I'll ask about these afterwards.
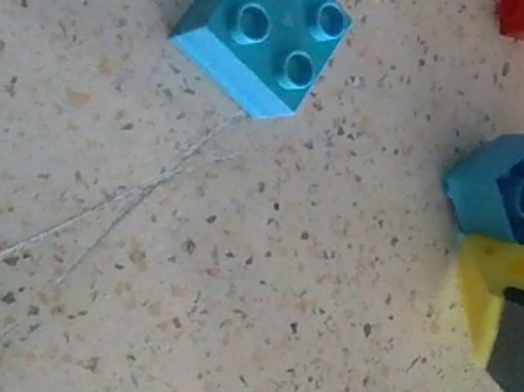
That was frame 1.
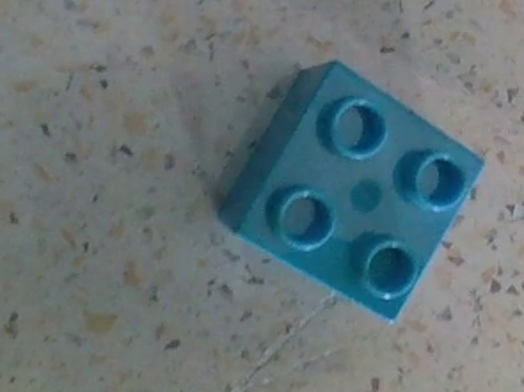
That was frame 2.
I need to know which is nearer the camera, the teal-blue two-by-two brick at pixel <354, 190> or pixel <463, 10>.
The teal-blue two-by-two brick at pixel <354, 190> is in front.
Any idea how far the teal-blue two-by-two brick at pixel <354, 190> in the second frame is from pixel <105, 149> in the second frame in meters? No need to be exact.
I'd say 0.04 metres.
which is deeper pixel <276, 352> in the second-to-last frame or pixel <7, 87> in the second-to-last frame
Pixel <276, 352> in the second-to-last frame is further.
